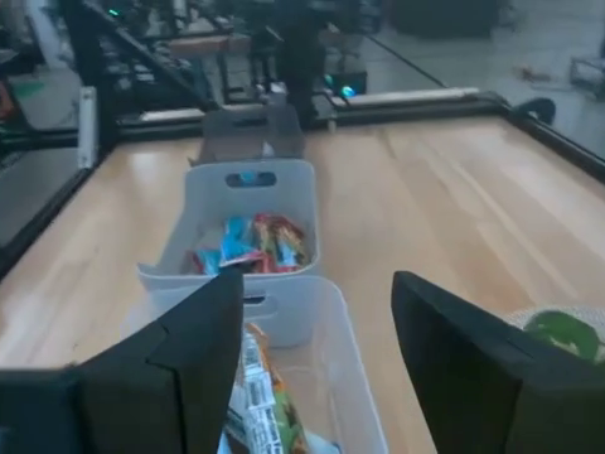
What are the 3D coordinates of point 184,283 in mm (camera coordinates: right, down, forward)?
(-81, 38, 277)

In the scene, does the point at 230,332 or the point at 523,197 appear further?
the point at 523,197

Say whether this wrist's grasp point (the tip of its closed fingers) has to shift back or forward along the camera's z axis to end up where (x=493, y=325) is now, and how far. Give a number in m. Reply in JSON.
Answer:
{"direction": "back", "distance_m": 0.034}

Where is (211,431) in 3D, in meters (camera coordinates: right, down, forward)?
(-0.017, 0.039, 0.076)

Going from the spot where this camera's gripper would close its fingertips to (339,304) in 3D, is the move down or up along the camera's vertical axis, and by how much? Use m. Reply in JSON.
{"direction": "down", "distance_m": 0.030}

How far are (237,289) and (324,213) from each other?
41.2 centimetres

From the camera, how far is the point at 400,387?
29.2 cm

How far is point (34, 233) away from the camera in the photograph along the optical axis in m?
0.491

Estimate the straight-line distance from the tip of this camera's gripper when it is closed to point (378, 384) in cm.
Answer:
21.4

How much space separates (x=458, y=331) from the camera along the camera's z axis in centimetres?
7.6

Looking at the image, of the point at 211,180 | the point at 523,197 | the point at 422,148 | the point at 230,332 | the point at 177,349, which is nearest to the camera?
the point at 177,349

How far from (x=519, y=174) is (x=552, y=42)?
484.4 cm

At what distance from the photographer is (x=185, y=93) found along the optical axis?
751 millimetres

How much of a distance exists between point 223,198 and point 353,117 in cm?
39.9

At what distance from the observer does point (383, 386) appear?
0.293 m

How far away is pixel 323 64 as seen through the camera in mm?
697

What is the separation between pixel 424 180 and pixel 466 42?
5122mm

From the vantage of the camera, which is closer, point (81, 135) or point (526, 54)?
point (81, 135)

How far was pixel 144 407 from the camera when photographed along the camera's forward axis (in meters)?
0.045

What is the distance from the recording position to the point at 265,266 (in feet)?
1.215

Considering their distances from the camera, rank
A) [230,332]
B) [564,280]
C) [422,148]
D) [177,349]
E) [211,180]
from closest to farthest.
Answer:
[177,349], [230,332], [564,280], [211,180], [422,148]

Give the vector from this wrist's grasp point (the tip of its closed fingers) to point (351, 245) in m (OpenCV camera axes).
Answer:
(0.046, 0.001, 0.335)

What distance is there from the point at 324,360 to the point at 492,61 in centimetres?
475.6

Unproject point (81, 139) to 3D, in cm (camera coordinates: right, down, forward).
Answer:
(-38.0, -15.0, 68.2)

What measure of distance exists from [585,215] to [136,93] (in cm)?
71.6

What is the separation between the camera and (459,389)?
0.076 metres

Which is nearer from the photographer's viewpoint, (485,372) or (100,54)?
(485,372)
